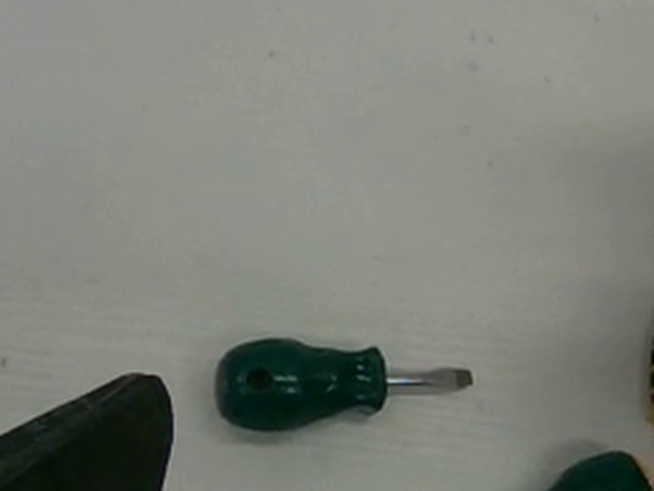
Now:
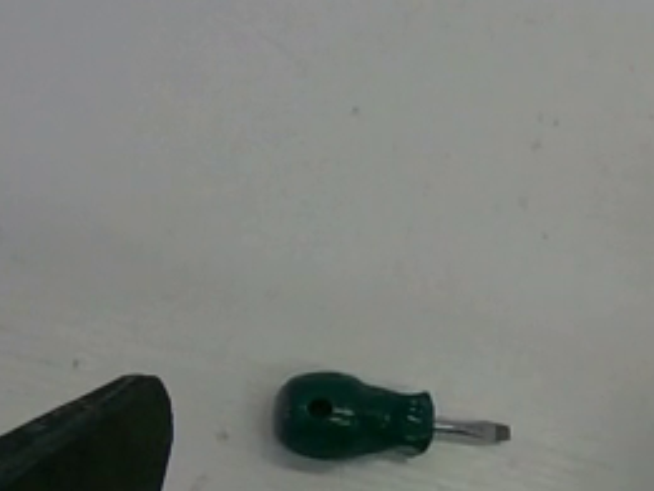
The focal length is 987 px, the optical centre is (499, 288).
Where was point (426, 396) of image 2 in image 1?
[375, 352]
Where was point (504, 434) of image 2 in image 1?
[465, 379]
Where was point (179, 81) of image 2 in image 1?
[76, 46]
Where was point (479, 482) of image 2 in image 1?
[445, 431]
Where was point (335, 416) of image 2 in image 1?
[278, 385]
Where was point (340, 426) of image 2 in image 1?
[284, 394]
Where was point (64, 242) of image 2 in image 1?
out of view
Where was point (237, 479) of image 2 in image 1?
[188, 460]
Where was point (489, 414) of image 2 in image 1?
[448, 360]
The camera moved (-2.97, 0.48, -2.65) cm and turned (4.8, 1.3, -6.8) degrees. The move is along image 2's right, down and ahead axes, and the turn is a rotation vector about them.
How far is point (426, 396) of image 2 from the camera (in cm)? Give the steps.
Match in image 1: (375, 352)
Lens distortion: small
With the camera's turn undone = (375, 352) rotated by (-4.8, -1.3, 6.8) degrees = (339, 419)
Disparity in x = 339 - 426 = -87 px
Pixels from centre = 339 - 499 = -160 px
Depth = (focal length · move right - pixels from centre · move ahead) / disparity = (987 · (-2.97) - (-160) · (-2.65)) / (-87) = (-2931.39 - 424) / (-87) = -3355.39 / (-87) = 38.6 cm
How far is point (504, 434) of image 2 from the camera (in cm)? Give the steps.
Match in image 1: (465, 379)
Lens distortion: small
With the camera's turn undone = (465, 379) rotated by (-4.8, -1.3, 6.8) degrees = (426, 457)
Disparity in x = 426 - 504 = -78 px
Pixels from centre = 426 - 499 = -73 px
Depth = (focal length · move right - pixels from centre · move ahead) / disparity = (987 · (-2.97) - (-73) · (-2.65)) / (-78) = (-2931.39 - 193.45) / (-78) = -3124.84 / (-78) = 40.1 cm
